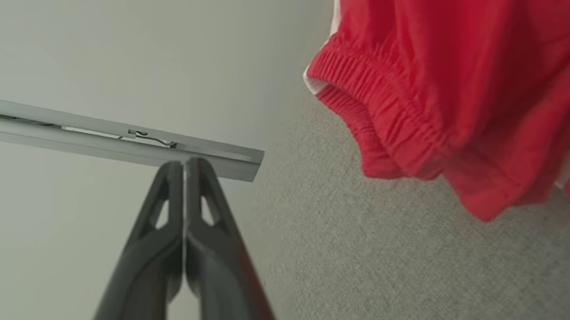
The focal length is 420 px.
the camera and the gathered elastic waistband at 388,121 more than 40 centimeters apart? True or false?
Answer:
false
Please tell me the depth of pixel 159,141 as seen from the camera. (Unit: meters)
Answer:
0.740 meters
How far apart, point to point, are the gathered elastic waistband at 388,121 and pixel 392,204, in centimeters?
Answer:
10.6 centimeters
